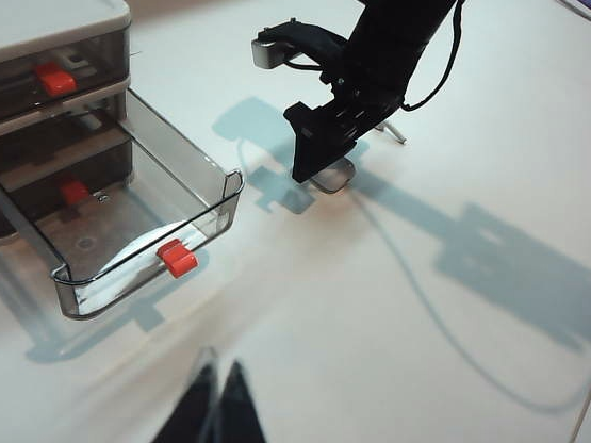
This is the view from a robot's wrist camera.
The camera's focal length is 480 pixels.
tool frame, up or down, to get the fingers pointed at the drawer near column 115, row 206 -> Down.
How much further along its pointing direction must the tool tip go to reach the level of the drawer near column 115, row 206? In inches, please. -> Approximately 11.1 inches.
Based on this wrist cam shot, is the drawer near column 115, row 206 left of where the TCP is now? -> yes
